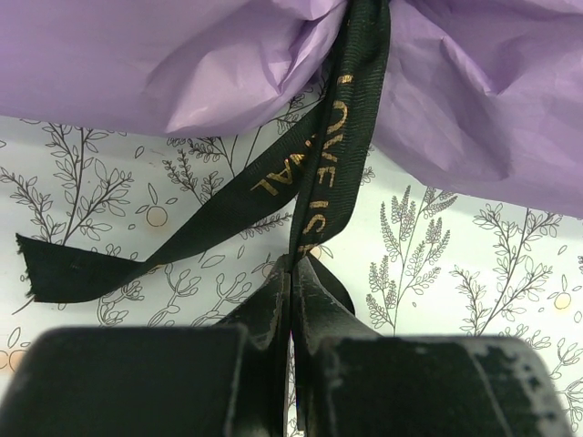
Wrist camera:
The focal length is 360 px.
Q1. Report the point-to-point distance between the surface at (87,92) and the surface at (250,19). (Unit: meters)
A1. 0.048 m

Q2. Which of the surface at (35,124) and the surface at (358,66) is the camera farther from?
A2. The surface at (35,124)

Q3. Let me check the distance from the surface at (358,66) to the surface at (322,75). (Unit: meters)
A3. 0.031 m

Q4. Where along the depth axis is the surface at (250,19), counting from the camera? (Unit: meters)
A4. 0.095 m

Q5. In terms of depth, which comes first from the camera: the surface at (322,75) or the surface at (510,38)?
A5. The surface at (510,38)

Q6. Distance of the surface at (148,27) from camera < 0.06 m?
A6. Nope

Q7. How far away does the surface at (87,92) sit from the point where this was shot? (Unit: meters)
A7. 0.095 m

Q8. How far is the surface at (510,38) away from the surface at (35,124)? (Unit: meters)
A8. 0.170 m

